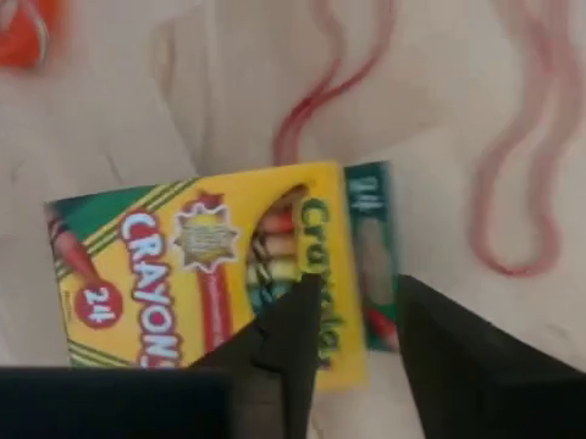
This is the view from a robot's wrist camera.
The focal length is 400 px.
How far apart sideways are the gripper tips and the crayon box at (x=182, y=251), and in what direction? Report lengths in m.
Left by 0.054 meters.
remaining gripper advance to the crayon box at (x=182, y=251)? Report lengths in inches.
0.5 inches.
